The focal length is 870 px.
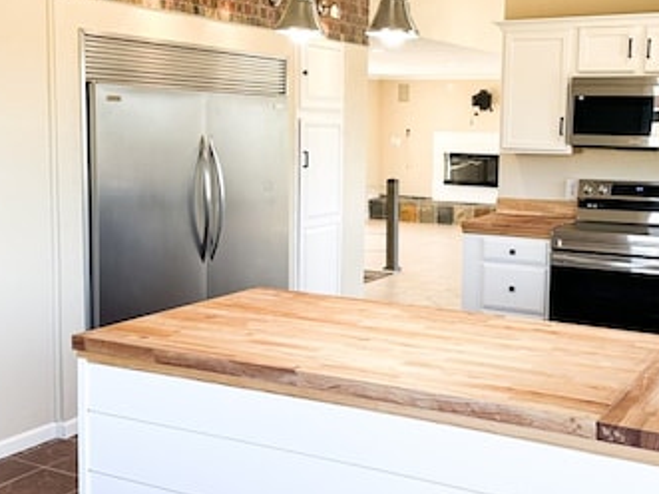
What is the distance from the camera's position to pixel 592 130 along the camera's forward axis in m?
4.75

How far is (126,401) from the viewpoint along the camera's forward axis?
7.60 feet

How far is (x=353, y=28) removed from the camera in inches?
236

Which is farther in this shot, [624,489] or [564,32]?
[564,32]

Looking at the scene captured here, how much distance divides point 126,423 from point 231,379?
1.28 feet

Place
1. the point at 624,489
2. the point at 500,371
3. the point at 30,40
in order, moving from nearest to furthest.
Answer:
the point at 624,489 → the point at 500,371 → the point at 30,40

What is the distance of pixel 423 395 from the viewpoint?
1821mm

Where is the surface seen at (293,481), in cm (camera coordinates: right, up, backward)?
(-8, -54, -206)

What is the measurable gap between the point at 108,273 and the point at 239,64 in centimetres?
146

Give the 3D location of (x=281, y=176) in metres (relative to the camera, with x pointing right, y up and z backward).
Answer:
(-0.28, 0.43, -5.28)

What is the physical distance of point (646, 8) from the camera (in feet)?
15.9

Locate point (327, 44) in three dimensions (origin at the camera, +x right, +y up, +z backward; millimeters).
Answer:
(-9, 1332, -5728)

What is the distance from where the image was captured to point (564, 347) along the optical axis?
213 cm

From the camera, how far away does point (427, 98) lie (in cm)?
1298

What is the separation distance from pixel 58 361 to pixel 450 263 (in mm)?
5864

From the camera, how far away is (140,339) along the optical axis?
7.52 ft

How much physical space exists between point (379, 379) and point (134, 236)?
2.71 meters

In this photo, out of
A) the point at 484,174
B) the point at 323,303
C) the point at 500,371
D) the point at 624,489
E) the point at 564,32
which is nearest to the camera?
the point at 624,489

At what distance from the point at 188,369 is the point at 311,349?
299 millimetres

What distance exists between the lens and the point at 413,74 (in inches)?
485

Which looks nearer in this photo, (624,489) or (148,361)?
(624,489)

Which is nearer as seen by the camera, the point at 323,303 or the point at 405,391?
the point at 405,391

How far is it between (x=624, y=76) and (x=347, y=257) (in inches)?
93.0
